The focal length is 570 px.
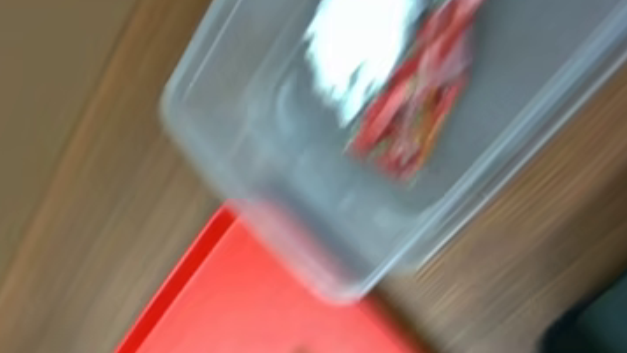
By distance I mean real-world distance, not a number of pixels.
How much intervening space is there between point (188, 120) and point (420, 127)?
0.15 m

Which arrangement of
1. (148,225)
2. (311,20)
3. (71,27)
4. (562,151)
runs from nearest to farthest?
(562,151) → (311,20) → (71,27) → (148,225)

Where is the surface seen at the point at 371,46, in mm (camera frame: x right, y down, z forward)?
(36, -84, 377)

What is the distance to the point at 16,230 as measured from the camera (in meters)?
0.61

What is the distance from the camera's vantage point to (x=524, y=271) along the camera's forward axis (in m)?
0.37

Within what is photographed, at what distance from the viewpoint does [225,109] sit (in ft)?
1.39

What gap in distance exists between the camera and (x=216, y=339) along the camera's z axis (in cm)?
48.7

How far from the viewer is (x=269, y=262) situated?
455 millimetres

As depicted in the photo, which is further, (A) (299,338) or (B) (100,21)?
(B) (100,21)

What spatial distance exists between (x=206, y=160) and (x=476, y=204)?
0.17 m

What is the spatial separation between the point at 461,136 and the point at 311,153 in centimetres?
10.8

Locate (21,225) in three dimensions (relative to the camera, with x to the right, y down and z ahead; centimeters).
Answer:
(-33.0, 5.6, 60.9)

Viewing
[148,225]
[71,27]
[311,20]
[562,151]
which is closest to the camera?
[562,151]

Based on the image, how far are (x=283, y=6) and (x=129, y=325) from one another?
345 millimetres

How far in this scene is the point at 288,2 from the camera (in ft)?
1.33

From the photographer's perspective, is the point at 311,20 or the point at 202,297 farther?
the point at 202,297

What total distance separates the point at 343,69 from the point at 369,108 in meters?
0.03

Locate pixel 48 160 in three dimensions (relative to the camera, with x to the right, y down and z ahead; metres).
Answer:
(-0.281, -0.017, 0.573)

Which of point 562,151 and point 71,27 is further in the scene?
point 71,27

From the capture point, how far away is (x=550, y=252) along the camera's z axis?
361 mm

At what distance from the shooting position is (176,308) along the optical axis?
0.51 meters

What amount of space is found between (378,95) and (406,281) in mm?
130

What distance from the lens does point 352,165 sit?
1.355 ft
